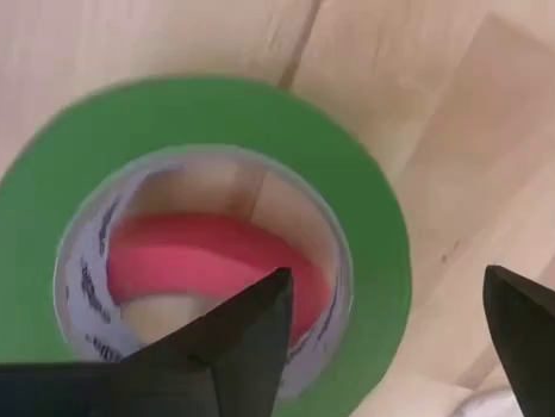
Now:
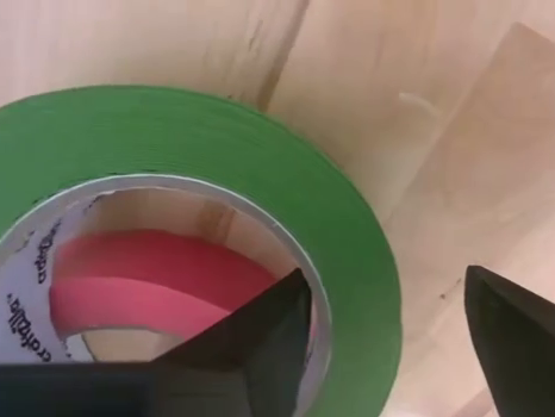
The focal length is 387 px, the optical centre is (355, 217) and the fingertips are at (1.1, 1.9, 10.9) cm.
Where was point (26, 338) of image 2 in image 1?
[92, 300]
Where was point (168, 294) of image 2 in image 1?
[208, 262]
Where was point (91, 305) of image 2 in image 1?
[139, 276]
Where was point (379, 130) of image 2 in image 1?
[384, 109]
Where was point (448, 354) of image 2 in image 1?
[450, 314]
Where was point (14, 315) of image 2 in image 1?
[85, 279]
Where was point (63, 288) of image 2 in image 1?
[116, 262]
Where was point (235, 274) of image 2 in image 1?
[262, 245]
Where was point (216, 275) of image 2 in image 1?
[247, 245]
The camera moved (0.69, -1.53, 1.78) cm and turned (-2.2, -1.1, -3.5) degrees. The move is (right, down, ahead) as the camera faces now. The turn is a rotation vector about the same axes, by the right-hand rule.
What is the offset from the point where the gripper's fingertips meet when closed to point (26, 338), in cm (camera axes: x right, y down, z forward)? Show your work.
In image 1: (92, 300)
Lens distortion: small
Without the rotation = (92, 300) rotated by (2.2, 1.1, 3.5) degrees = (100, 268)
Shift in x = 100 - 26 = 74 px
Pixels from centre = 100 - 355 = -255 px
Depth = (focal length * move right - pixels from centre * move ahead) / shift = (387 * 0.69 - (-255) * 1.78) / 74 = (267.03 - (-453.9)) / 74 = 720.93 / 74 = 9.7 cm
Right of the camera = (x - centre x) * depth / focal length = (26 - 355) * 9.7 / 387 = -8.2 cm
Down from the camera = (y - centre y) * depth / focal length = (338 - 217) * 9.7 / 387 = 3.0 cm
Offset = (right, down, depth) - fingertips = (-8.2, 3.0, 9.7) - (1.1, 1.9, 10.9) = (-9.3, 1.1, -1.2) cm
If I closed now, would that point be between the fingertips? no
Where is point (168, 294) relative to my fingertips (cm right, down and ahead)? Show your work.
In image 1: (208, 262)
Lens distortion: small
Without the rotation = (208, 262) rotated by (2.2, 1.1, 3.5) degrees = (215, 238)
Shift in y = 238 - 294 = -56 px
Pixels from centre = 238 - 217 = 21 px
Depth = (focal length * move down - pixels from centre * move ahead) / shift = (387 * (-1.53) - 21 * 1.78) / (-56) = (-592.11 - 37.38) / (-56) = -629.49 / (-56) = 11.2 cm
Right of the camera = (x - centre x) * depth / focal length = (168 - 355) * 11.2 / 387 = -5.4 cm
Down from the camera = (y - centre y) * depth / focal length = (294 - 217) * 11.2 / 387 = 2.2 cm
Offset = (right, down, depth) - fingertips = (-5.4, 2.2, 11.2) - (1.1, 1.9, 10.9) = (-6.5, 0.3, 0.3) cm
If I closed now, would that point be between the fingertips? no
